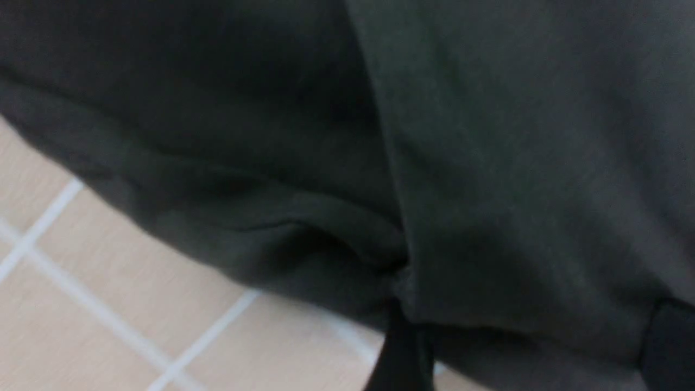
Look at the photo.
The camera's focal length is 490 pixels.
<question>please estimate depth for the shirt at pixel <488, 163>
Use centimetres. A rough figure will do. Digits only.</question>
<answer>12</answer>
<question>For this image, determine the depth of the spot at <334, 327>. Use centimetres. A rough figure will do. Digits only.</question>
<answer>13</answer>
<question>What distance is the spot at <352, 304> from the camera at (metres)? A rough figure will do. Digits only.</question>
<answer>0.13</answer>
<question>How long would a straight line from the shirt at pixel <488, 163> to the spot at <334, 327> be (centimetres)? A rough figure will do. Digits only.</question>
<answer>6</answer>
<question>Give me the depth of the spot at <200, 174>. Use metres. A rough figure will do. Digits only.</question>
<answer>0.12</answer>
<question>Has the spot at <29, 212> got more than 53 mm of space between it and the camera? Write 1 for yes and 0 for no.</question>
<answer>1</answer>
